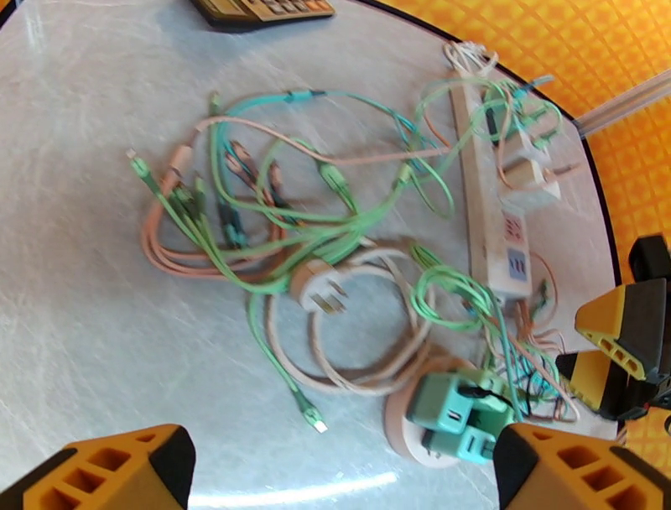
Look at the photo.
**Moving the long white plastic power strip at (490, 235) the least distance sideways to touch a side border, which border, left or right, would it touch?**
Right.

**If the long white plastic power strip at (490, 235) switched sides relative to the gripper, would it end up on the camera's right?**
No.

